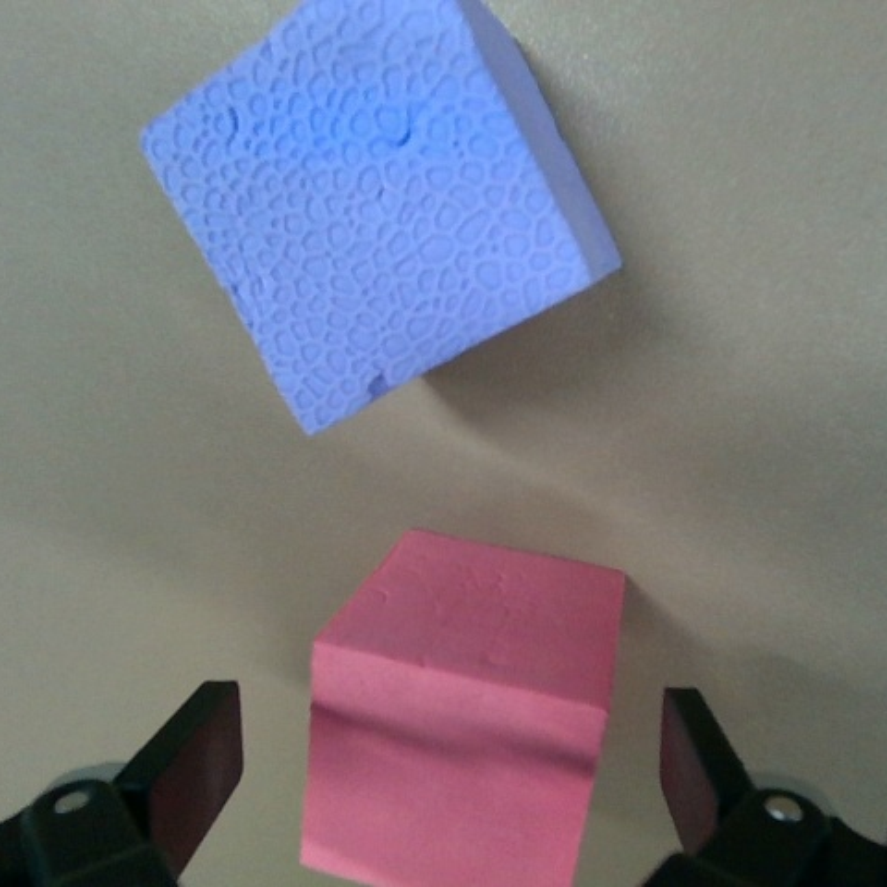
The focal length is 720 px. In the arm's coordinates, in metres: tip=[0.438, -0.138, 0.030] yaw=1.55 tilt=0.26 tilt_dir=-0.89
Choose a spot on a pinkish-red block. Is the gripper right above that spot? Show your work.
Pinkish-red block: pixel (464, 669)
Spot straight below the gripper: (452, 722)
Offset right in the picture ≈ 0.008 m
Offset up in the picture ≈ 0.025 m
Picture right, in the arm's axes = (cos(yaw), sin(yaw)) = (cos(1.55), sin(1.55)) = (0.021, 1.000)
Picture up, in the arm's axes = (-sin(yaw), cos(yaw)) = (-1.000, 0.021)
Move = offset right × picture right + offset up × picture up = 0.008 × (0.021, 1.000) + 0.025 × (-1.000, 0.021) = (-0.025, 0.009) m
New position = tip + move = (0.438, -0.138) + (-0.025, 0.009) = (0.413, -0.129) m
Distance to move = √((-0.025)² + 0.009²) = 0.027 m
Lined up (within 0.02 m)? 0.027 ≥ 0.02, so no
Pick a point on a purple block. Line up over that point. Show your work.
Purple block: pixel (370, 176)
Spot straight below the gripper: (452, 722)
Offset right in the picture ≈ -0.003 m
Offset up in the picture ≈ 0.116 m
Picture right, in the arm's axes = (cos(yaw), sin(yaw)) = (cos(1.55), sin(1.55)) = (0.021, 1.000)
Picture up, in the arm's axes = (-sin(yaw), cos(yaw)) = (-1.000, 0.021)
Move = offset right × picture right + offset up × picture up = -0.003 × (0.021, 1.000) + 0.116 × (-1.000, 0.021) = (-0.116, -0.001) m
New position = tip + move = (0.438, -0.138) + (-0.116, -0.001) = (0.322, -0.139) m
Distance to move = √((-0.116)² + (-0.001)²) = 0.116 m
Lined up already (within 0.02 m)? 0.116 ≥ 0.02, so no
